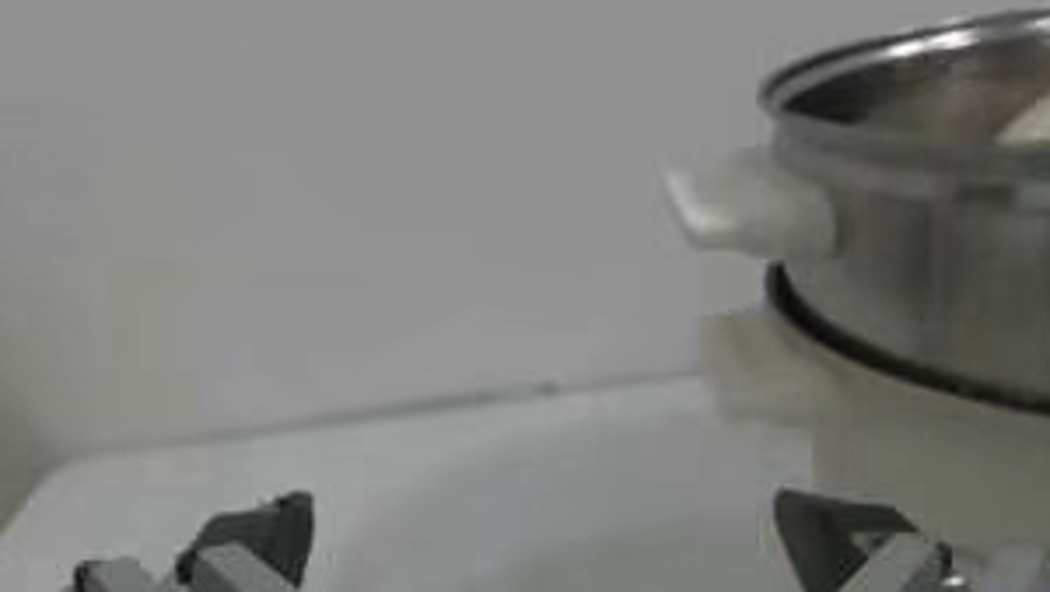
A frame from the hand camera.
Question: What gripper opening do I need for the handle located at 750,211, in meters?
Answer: 0.053 meters

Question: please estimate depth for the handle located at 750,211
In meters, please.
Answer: 0.359 meters

